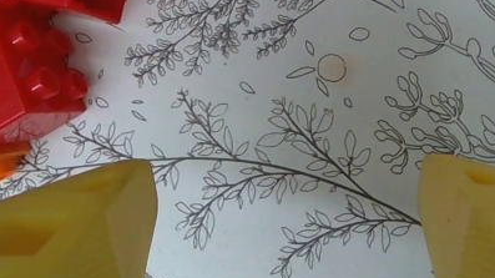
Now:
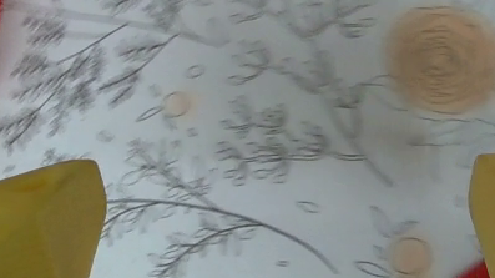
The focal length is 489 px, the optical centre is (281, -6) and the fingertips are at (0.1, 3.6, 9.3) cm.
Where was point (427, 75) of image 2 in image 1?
out of view
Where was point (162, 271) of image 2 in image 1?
[296, 249]
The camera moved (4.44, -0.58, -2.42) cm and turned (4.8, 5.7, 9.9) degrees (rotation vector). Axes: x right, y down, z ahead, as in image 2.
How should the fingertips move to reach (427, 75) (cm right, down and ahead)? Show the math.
In image 1: out of view, so can't triangulate
Depth ≈ 17.2 cm
Right of the camera = (x - centre x) * depth / focal length = (427 - 281) * 17.2 / 489 = 5.1 cm
Down from the camera = (y - centre y) * depth / focal length = (75 - (-6)) * 17.2 / 489 = 2.8 cm
Offset = (right, down, depth) - fingertips = (5.1, 2.8, 17.2) - (0.1, 3.6, 9.3) = (5.0, -0.8, 7.9) cm
Between the fingers? no
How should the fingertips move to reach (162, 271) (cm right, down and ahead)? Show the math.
In image 1: (296, 249)
Lens distortion: small
Without the rotation = (296, 249) rotated by (-4.8, -5.7, -9.9) degrees = (296, 300)
Parallax in x = 296 - 162 = 134 px
Pixels from centre = 296 - 281 = 15 px
Depth = (focal length * move right - pixels from centre * move ahead) / parallax = (489 * 4.44 - 15 * (-2.42)) / 134 = (2171.16 - (-36.3)) / 134 = 2207.46 / 134 = 16.5 cm
Right of the camera ≈ -4.1 cm
Down from the camera ≈ 9.5 cm
Offset = (right, down, depth) - fingertips = (-4.1, 9.5, 16.5) - (0.1, 3.6, 9.3) = (-4.2, 5.9, 7.2) cm
Between the fingers? no
